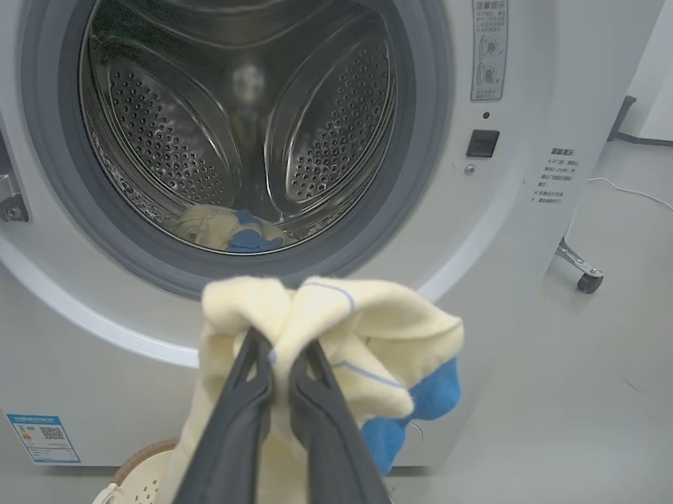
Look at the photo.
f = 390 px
Is a finger opening of 1 in too small for the cloth at column 222, row 229? Return a boolean.

True

Tell me: right or left, which way does the cloth at column 222, row 229 have to move to be centred across the width of the photo?

Right

